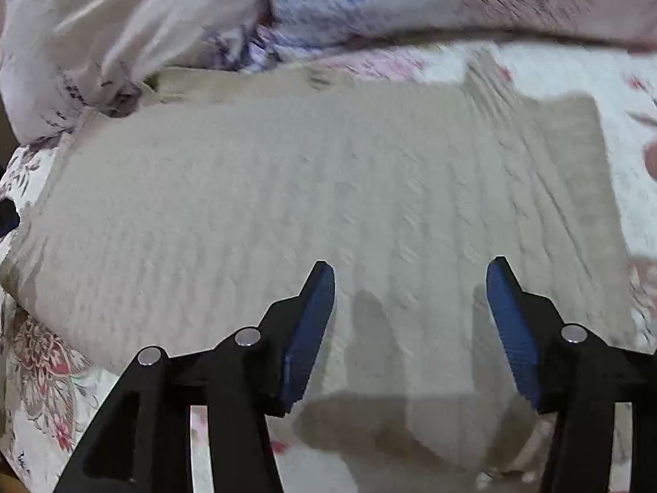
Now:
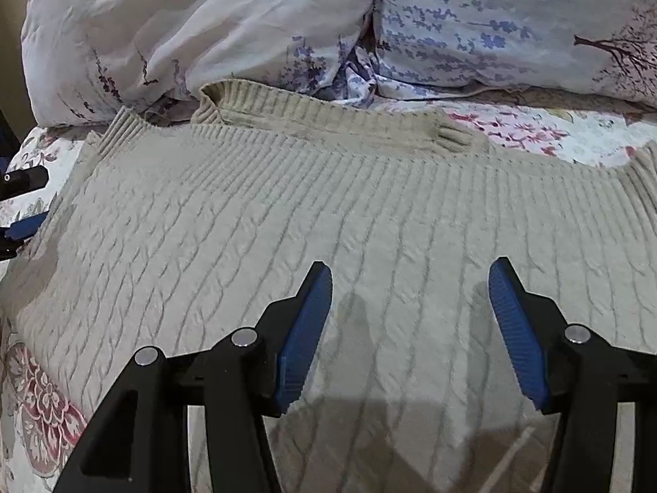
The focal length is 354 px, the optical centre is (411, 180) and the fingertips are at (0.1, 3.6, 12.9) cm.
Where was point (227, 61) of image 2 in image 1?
[159, 54]
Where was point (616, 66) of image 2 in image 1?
out of view
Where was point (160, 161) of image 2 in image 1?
[121, 149]
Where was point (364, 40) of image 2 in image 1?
[266, 19]
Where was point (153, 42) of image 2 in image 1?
[104, 51]
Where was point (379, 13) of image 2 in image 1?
out of view
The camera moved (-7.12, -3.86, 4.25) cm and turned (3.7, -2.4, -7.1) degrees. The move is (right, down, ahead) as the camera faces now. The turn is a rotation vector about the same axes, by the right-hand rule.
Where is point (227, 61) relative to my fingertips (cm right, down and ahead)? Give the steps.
Same point in image 1: (159, 54)
Lens distortion: too large to triangulate
Depth: about 21.6 cm
Right of the camera: about -13.1 cm
Down from the camera: about -8.4 cm
From the fingertips = (right, down, depth) - fingertips = (-13.1, -8.4, 21.6) - (0.1, 3.6, 12.9) = (-13.2, -12.0, 8.7) cm
Between the fingers? no
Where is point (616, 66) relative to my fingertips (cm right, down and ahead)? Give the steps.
Same point in image 1: out of view, so can't triangulate
Depth: about 21.3 cm
Right of the camera: about 14.7 cm
Down from the camera: about -8.1 cm
From the fingertips = (right, down, depth) - fingertips = (14.7, -8.1, 21.3) - (0.1, 3.6, 12.9) = (14.6, -11.7, 8.4) cm
Between the fingers? no
